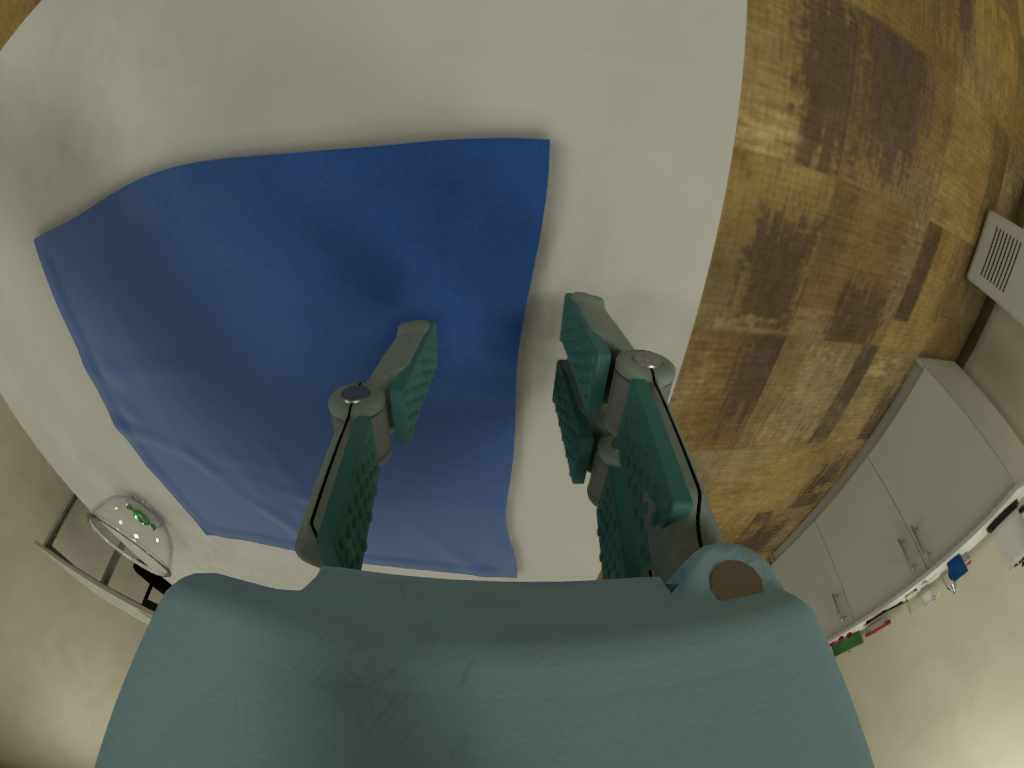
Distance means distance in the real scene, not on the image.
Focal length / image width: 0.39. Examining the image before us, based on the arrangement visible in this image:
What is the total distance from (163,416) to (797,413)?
1681 millimetres

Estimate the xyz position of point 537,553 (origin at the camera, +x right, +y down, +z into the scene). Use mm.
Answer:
(20, 135, 300)

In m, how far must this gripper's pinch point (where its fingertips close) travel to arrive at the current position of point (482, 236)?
0.051

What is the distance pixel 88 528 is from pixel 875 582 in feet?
17.367

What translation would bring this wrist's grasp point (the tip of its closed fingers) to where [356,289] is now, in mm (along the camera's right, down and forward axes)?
(-59, -34, 22)

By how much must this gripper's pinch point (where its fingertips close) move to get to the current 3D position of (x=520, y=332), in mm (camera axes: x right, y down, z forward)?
(8, -17, 34)

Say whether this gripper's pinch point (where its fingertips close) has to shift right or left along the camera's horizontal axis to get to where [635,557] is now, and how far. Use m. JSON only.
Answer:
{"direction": "right", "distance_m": 0.030}

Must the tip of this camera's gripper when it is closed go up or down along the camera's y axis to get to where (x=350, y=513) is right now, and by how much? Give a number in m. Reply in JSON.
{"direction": "down", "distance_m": 0.029}

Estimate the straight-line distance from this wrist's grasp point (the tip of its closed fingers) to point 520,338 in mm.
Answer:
46

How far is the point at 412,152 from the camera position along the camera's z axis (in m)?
0.118

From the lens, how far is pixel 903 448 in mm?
1105

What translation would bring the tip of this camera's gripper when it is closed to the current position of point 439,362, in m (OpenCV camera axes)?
(-0.027, -0.005, 0.046)

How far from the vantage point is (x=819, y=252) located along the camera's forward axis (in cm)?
85.0

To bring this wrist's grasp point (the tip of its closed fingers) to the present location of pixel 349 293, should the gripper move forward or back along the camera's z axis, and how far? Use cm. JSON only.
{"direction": "forward", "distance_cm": 2.3}

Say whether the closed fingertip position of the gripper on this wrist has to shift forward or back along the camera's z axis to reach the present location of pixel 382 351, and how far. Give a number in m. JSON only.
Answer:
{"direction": "forward", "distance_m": 0.042}

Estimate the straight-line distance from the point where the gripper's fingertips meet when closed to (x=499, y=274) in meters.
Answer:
0.041

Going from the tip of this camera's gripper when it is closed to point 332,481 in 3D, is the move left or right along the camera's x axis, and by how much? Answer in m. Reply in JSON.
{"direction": "left", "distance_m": 0.030}

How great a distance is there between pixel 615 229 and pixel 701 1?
0.098m

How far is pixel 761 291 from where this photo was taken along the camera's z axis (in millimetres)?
943

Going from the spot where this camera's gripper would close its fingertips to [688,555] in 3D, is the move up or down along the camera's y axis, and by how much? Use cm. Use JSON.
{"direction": "down", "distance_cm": 2.9}
